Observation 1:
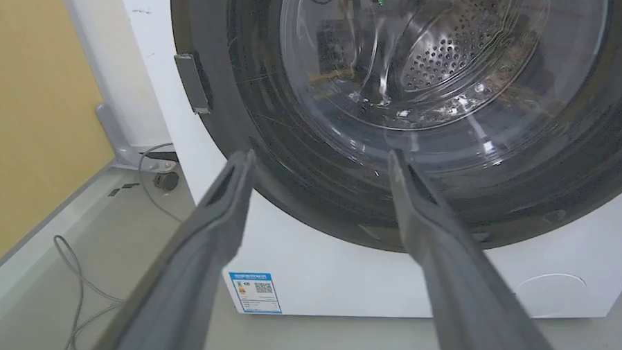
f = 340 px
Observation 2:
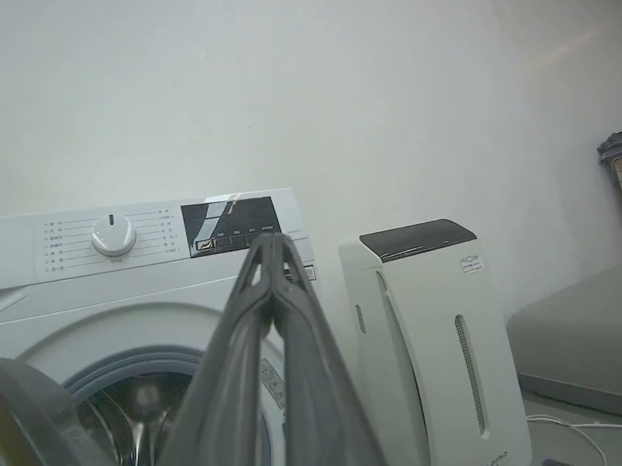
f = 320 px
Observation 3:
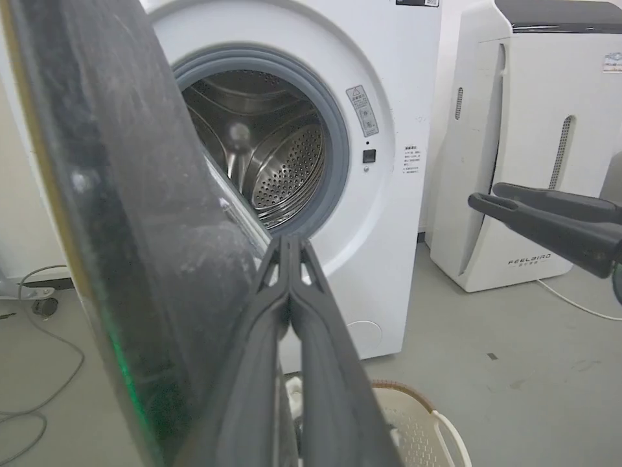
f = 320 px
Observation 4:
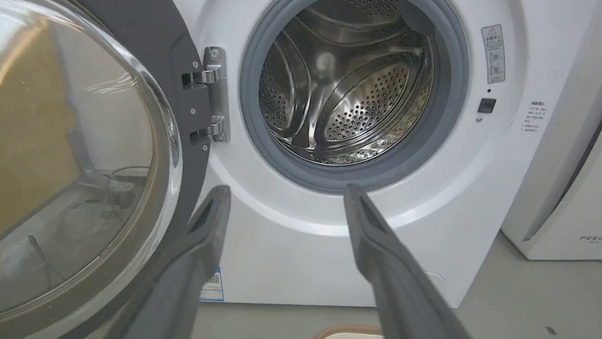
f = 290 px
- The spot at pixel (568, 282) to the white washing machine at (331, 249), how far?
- 28.0 in
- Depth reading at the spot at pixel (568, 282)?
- 29.5 in
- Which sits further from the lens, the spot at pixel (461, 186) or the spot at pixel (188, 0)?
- The spot at pixel (461, 186)
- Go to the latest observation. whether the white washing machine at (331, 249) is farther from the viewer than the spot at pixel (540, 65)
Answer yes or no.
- Yes
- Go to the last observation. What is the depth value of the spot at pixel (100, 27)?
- 10.3 in
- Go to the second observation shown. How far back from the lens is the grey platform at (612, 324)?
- 39.8 in
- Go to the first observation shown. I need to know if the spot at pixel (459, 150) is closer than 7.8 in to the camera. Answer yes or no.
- No
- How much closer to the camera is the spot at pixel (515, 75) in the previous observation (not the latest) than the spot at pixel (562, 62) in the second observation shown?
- 43.6 in
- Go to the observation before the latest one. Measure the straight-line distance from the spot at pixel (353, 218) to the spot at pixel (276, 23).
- 12.9 in
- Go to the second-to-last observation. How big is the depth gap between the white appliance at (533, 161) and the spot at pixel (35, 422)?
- 6.2 in
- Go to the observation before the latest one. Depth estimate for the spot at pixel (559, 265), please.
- 38.3 in
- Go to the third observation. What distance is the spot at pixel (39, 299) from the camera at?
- 36.0 in
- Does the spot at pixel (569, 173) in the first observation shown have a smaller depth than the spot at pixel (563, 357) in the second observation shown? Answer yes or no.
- Yes
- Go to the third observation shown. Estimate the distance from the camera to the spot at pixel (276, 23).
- 16.3 in
